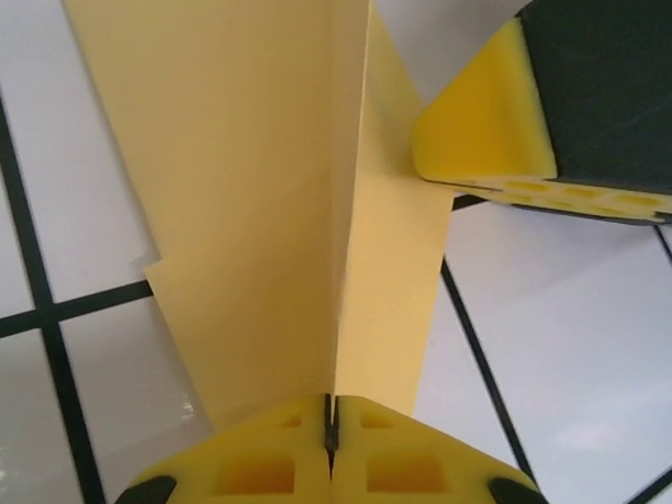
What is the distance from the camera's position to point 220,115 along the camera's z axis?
0.130 metres

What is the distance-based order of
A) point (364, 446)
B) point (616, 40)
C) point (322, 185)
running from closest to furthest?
point (364, 446) → point (616, 40) → point (322, 185)

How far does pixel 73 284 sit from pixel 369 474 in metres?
0.076

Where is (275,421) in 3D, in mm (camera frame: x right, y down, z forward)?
(-10, 27, 80)

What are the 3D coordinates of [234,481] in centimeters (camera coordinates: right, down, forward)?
(-1.4, 3.3, 7.2)

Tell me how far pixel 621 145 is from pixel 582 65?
0.018m

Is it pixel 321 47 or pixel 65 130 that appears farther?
pixel 321 47

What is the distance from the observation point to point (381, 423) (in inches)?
3.16

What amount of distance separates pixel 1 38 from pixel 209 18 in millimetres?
52

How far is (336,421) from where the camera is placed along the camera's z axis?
0.080m

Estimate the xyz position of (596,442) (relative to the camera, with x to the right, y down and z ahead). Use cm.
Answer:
(7.7, 5.6, 15.0)

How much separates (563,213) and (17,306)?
157 millimetres

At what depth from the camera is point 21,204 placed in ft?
0.352

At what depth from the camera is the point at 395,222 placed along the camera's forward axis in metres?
0.141

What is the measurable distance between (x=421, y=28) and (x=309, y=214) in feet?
0.282

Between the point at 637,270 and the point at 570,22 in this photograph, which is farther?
the point at 637,270

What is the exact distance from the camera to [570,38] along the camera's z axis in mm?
99

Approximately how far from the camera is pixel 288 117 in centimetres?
13.9

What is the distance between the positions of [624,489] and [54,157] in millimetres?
178

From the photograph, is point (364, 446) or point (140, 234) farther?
point (140, 234)

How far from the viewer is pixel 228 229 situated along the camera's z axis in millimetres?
122

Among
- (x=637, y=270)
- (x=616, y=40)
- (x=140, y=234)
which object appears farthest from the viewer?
(x=637, y=270)

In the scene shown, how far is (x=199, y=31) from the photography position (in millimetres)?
135
